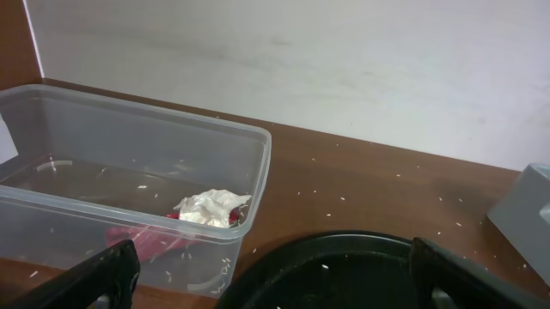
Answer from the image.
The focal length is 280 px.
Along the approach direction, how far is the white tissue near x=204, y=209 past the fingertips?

Approx. 19 centimetres.

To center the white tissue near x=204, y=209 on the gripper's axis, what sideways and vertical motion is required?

Shift 8 centimetres to the left and 13 centimetres down.

